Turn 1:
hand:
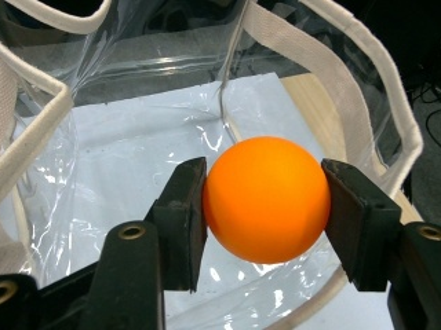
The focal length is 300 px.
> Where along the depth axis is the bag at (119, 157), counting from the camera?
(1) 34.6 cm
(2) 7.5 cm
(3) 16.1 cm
1
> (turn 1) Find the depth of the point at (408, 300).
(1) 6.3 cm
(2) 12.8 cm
1
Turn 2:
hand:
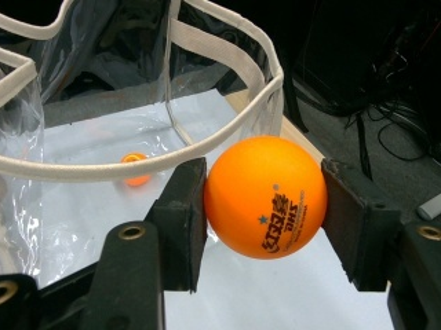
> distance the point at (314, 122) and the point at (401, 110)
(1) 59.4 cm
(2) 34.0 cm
1
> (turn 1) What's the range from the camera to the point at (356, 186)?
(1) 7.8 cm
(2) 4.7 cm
1
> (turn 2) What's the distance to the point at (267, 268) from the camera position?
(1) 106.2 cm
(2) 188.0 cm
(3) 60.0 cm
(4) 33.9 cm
4
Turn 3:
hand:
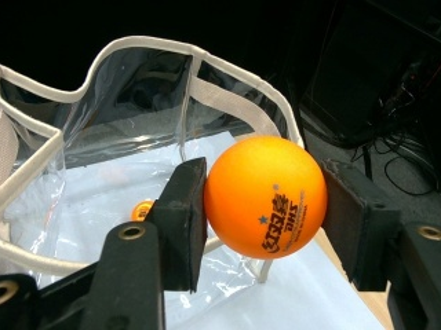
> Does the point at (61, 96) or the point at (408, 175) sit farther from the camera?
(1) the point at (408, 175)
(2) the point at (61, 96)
1
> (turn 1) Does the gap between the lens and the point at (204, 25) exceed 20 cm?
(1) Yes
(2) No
1
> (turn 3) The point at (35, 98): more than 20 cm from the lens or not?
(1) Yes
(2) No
1
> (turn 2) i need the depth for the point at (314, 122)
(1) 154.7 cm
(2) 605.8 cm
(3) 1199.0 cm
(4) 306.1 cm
1
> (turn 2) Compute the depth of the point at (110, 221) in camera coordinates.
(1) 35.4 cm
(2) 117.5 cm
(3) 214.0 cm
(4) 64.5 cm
1
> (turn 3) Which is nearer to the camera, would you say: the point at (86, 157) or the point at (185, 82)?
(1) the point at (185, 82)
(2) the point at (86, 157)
1
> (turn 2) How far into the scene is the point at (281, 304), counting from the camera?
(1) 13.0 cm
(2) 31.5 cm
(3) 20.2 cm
2
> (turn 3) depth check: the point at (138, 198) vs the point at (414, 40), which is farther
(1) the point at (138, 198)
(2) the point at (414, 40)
2
